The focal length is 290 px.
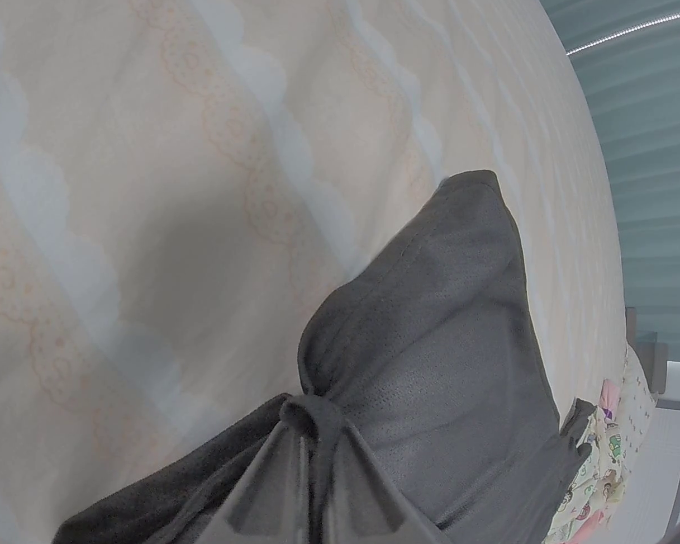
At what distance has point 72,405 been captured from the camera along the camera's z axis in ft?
0.18

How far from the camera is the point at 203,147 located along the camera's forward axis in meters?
0.08

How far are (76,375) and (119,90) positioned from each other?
0.08 metres

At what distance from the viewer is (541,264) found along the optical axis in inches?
9.17

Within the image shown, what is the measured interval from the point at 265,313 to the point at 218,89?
0.247 feet

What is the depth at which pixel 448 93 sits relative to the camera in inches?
6.25

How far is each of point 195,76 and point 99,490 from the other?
0.13 metres

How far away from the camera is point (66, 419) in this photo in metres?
0.05

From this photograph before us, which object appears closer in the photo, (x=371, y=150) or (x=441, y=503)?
(x=371, y=150)

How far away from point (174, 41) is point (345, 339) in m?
0.12

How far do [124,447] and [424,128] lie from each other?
18.2cm

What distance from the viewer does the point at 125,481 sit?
60 millimetres

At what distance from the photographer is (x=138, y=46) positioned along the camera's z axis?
0.06 meters

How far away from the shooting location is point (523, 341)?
18.8 cm

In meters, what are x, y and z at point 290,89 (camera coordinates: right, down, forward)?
(-0.017, -0.068, 0.096)

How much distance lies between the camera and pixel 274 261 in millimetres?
92

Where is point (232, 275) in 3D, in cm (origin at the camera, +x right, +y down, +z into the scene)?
(-3.3, 0.1, 8.4)

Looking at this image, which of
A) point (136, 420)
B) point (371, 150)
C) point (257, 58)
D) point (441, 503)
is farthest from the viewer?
point (441, 503)

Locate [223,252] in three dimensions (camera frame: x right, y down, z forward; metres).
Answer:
(-0.035, -0.006, 0.082)

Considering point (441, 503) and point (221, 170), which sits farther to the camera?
point (441, 503)

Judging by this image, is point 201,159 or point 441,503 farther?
point 441,503

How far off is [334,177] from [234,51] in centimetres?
5.9

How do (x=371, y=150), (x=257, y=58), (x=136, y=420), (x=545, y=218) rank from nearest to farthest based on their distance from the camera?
1. (x=136, y=420)
2. (x=257, y=58)
3. (x=371, y=150)
4. (x=545, y=218)
